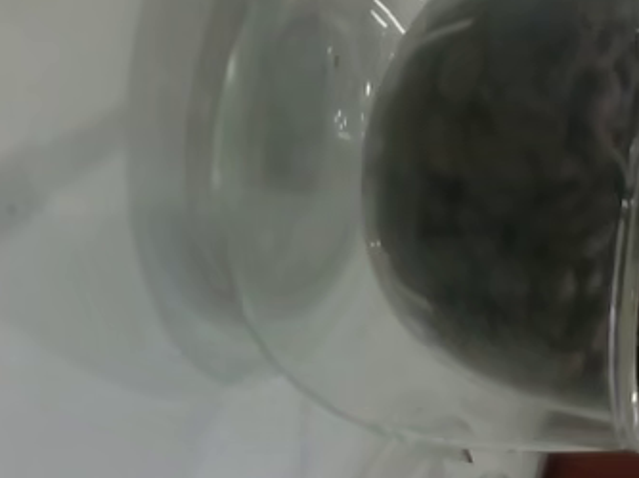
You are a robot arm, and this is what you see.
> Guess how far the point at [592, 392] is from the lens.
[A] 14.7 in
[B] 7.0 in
[B]
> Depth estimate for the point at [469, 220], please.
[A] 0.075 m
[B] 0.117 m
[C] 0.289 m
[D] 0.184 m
[D]
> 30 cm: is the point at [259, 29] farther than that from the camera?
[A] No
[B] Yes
[A]
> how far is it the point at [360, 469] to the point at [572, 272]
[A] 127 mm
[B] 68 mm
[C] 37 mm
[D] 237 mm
[A]
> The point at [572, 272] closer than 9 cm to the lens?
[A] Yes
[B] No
[B]
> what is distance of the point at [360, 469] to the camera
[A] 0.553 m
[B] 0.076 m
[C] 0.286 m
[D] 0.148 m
[C]
